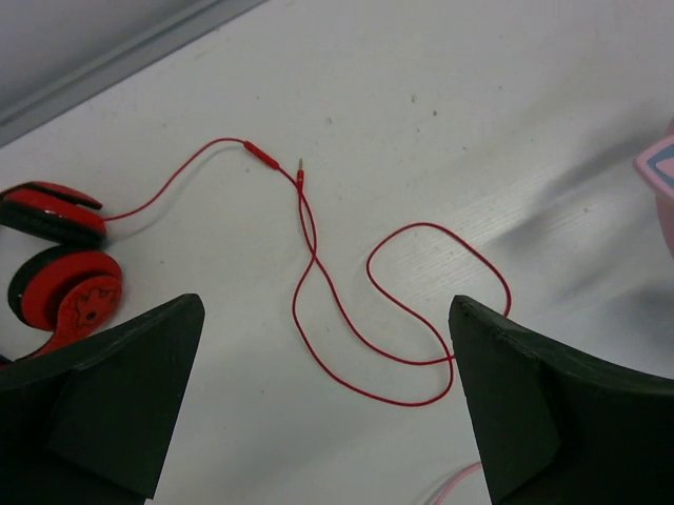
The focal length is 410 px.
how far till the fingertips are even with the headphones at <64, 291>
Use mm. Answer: 117 mm
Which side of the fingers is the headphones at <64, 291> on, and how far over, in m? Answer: left 0.230 m
